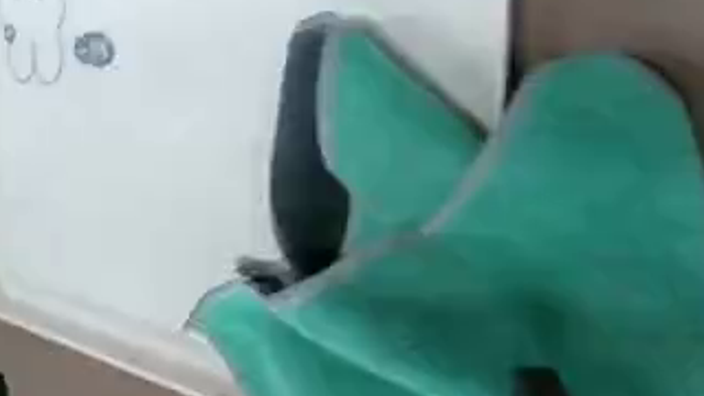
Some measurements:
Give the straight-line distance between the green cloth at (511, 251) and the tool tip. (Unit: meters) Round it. 0.11 meters
